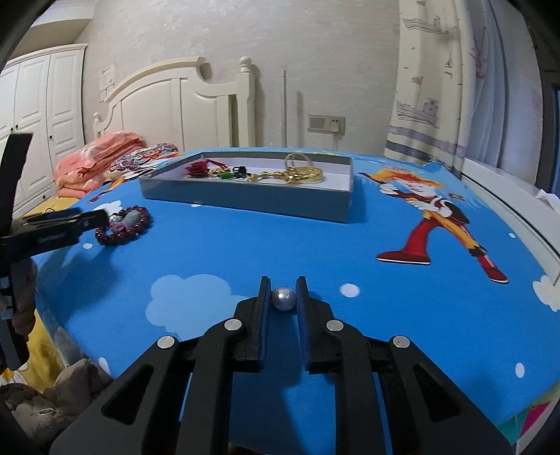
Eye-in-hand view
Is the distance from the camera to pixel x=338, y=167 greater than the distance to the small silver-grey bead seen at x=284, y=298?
yes
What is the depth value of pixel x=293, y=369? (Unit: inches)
Approximately 3.5 inches.
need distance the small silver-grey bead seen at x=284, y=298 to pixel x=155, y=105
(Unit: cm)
Around 144.4 centimeters.
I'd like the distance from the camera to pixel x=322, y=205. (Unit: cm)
It's about 20.3 centimeters away.
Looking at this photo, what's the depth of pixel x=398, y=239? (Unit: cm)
Somewhere near 18.1 centimeters.
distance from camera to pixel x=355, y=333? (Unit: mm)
The depth is 69 millimeters.
